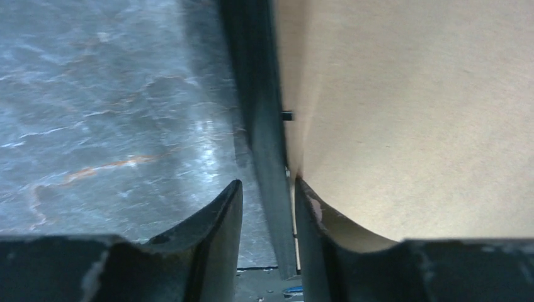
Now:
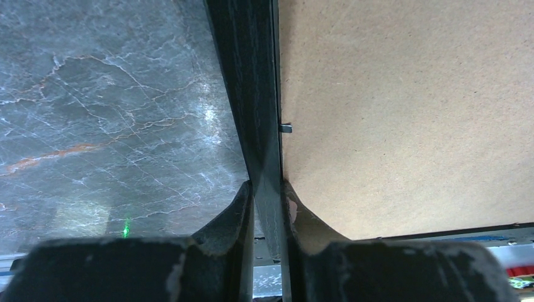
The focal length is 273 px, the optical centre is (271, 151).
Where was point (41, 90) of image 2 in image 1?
[127, 103]
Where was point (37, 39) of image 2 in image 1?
[142, 61]
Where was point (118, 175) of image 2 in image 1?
[160, 188]
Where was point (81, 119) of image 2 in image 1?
[149, 131]
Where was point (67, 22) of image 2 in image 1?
[170, 48]
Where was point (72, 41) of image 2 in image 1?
[167, 63]
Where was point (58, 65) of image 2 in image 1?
[149, 82]
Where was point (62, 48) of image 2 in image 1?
[157, 69]
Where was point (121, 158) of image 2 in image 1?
[170, 171]
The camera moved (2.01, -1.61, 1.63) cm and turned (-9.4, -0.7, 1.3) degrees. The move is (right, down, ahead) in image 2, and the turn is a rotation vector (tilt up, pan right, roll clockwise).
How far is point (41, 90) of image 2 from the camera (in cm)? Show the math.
In image 1: (127, 103)
Lens distortion: small
With the camera's turn undone = (127, 103) rotated by (9.4, 0.7, -1.3) degrees = (124, 59)
Parallax in x = 124 − 41 = 83 px
Pixels from centre = 124 − 271 = -147 px
Depth = (focal length × move right − pixels from centre × move ahead) / parallax = (273 × 2.01 − (-147) × 1.63) / 83 = (548.73 − (-239.61)) / 83 = 788.34 / 83 = 9.5 cm
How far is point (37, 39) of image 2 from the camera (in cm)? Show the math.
In image 1: (142, 61)
Lens distortion: small
With the camera's turn undone = (142, 61) rotated by (9.4, 0.7, -1.3) degrees = (134, 12)
Parallax in x = 134 − 37 = 97 px
Pixels from centre = 134 − 271 = -137 px
Depth = (focal length × move right − pixels from centre × move ahead) / parallax = (273 × 2.01 − (-137) × 1.63) / 97 = (548.73 − (-223.31)) / 97 = 772.04 / 97 = 8.0 cm
